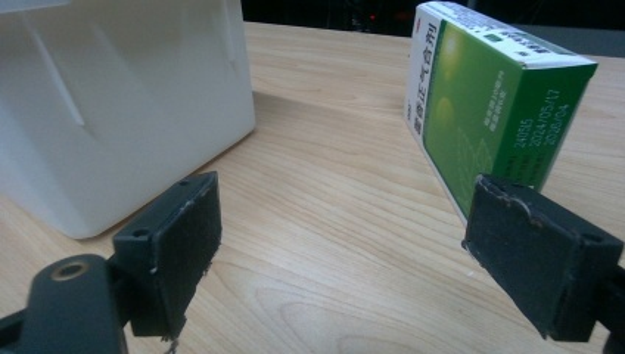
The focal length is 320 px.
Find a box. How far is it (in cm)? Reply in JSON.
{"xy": [497, 83], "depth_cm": 13.8}
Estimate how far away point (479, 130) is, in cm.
15.5
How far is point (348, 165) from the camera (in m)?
0.23
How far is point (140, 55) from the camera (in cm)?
16.6
